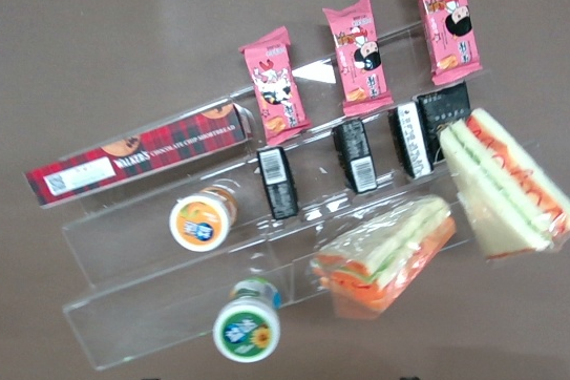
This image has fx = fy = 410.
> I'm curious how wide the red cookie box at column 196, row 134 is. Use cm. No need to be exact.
4 cm
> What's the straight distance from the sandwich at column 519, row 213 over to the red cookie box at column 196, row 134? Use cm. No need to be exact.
32 cm
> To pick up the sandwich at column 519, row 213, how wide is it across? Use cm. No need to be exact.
8 cm
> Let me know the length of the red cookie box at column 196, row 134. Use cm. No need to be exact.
24 cm
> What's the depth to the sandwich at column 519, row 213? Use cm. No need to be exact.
33 cm
